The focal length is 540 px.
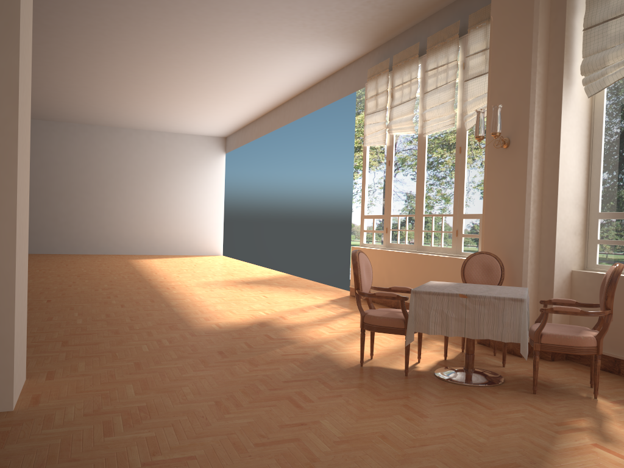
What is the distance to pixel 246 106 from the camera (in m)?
13.3

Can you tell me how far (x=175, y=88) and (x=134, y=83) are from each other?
0.83 metres

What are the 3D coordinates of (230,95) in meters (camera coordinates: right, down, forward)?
(-1.85, -3.28, 12.21)

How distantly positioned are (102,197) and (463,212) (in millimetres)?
13413

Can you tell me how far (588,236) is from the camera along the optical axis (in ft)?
15.7

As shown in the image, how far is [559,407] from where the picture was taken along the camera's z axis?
3469mm

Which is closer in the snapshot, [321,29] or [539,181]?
[539,181]

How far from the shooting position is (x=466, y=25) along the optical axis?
6578 mm

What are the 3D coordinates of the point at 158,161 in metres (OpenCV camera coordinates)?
(-4.97, -2.55, 17.46)

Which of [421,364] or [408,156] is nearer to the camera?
[421,364]

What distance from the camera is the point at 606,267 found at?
15.1 feet

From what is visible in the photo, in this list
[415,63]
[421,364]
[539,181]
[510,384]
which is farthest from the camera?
[415,63]

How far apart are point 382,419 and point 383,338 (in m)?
2.33

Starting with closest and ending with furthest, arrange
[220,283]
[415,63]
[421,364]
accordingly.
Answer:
[421,364] → [415,63] → [220,283]

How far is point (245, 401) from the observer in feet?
11.2

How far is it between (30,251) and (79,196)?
2163 millimetres

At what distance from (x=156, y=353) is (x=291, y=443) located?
214 centimetres

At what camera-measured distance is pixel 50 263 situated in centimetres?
1302

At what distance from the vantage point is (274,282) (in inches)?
411

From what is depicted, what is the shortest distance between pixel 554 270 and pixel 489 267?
546mm

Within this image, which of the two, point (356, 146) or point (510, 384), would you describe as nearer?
point (510, 384)

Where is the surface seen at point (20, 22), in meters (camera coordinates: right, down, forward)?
(-1.65, -1.23, 3.05)

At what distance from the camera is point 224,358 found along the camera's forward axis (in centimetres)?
447
